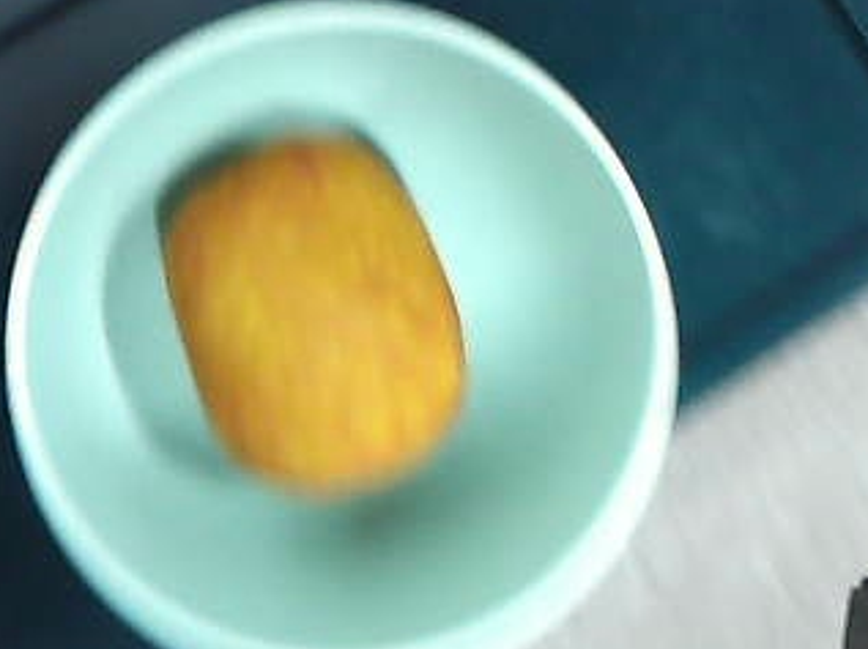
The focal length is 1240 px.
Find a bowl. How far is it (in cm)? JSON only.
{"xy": [406, 587], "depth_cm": 24.4}
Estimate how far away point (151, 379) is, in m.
0.260
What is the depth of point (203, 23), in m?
0.285
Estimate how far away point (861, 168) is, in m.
0.290
